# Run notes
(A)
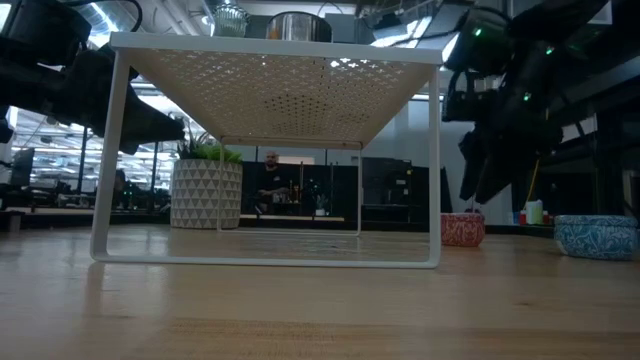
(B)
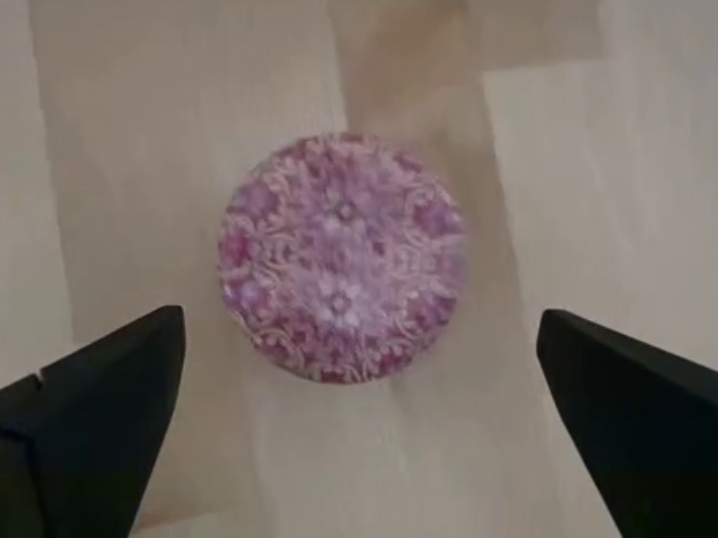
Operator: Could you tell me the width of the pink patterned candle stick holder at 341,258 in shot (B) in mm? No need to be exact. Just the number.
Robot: 62
